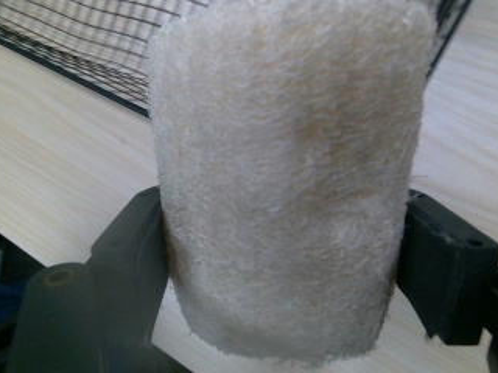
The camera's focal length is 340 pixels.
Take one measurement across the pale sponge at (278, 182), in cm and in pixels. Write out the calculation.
Physical span ≈ 5.2 cm
Opposite edges: (161, 182), (406, 182)
Apparent span = 406 − 161 = 245 px
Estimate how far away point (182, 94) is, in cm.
6.3
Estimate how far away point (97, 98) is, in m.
0.29
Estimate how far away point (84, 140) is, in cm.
29.7
